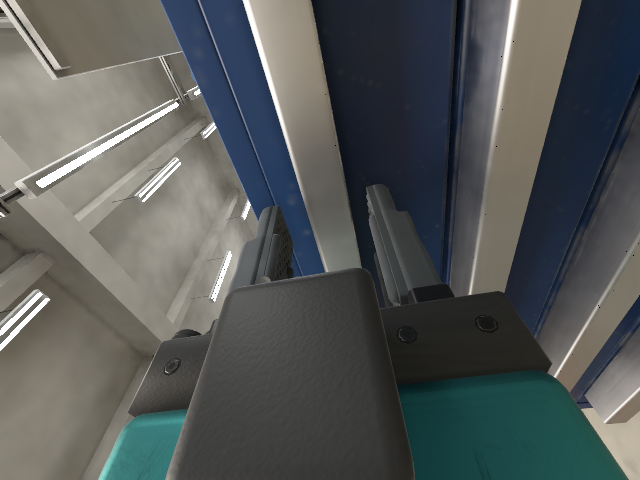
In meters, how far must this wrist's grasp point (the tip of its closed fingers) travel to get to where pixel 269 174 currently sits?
0.048

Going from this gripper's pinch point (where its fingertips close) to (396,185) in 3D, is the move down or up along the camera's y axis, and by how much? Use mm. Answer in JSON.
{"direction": "up", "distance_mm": 22}

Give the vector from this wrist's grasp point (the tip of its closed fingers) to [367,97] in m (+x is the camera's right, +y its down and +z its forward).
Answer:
(0.021, -0.062, -0.010)

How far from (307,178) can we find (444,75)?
0.087 m

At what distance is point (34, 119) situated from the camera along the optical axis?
3.130 metres

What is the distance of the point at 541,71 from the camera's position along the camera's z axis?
11.1 cm

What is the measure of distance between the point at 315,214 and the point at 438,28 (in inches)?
4.13

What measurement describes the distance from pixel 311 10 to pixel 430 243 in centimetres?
16.3

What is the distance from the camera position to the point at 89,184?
3.650 metres

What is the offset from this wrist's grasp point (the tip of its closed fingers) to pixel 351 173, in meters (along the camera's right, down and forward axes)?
(0.016, -0.028, 0.017)

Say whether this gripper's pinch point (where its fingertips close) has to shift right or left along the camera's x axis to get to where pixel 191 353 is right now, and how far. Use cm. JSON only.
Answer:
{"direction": "left", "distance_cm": 3.9}

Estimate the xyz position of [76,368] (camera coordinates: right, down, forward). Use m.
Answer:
(-2.697, 1.423, 3.090)

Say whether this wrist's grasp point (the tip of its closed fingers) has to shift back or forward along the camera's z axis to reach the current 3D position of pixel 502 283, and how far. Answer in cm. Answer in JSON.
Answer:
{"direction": "forward", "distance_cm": 2.9}

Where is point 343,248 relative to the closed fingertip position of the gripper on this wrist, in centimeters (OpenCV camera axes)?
(1.0, 1.8, 1.0)

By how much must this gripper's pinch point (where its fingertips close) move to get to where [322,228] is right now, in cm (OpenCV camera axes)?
(-0.3, 0.7, 0.1)

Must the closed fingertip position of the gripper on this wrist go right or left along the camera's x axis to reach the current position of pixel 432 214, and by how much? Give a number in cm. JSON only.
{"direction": "right", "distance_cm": 7.4}

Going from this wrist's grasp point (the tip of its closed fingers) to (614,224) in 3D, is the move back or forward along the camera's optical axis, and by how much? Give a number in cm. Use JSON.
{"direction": "forward", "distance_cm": 2.1}

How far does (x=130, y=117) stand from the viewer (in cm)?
460.0

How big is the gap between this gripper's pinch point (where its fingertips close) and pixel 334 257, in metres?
0.028

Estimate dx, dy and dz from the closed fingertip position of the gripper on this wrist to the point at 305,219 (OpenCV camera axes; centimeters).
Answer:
(-1.4, -0.1, 3.8)
